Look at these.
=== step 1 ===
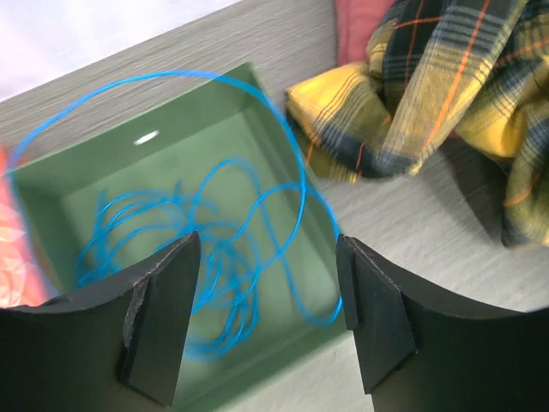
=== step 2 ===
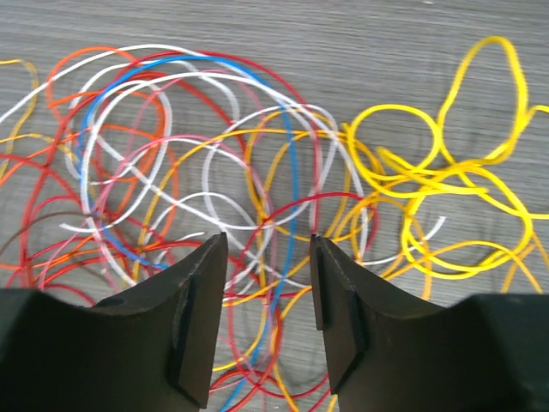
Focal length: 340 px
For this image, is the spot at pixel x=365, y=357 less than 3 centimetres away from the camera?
no
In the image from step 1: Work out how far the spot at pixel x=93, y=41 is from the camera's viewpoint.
approximately 27.8 centimetres
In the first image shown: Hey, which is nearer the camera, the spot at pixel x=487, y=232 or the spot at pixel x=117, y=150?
the spot at pixel x=117, y=150
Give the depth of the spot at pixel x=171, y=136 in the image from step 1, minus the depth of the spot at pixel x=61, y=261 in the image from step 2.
4.7 centimetres
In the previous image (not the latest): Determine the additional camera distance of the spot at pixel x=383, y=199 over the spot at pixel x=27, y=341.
approximately 24.3 centimetres
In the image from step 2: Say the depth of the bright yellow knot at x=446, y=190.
approximately 19.0 centimetres
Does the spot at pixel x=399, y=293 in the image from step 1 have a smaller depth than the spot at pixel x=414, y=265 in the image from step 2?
yes
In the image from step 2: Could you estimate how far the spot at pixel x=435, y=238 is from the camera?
approximately 19.9 centimetres
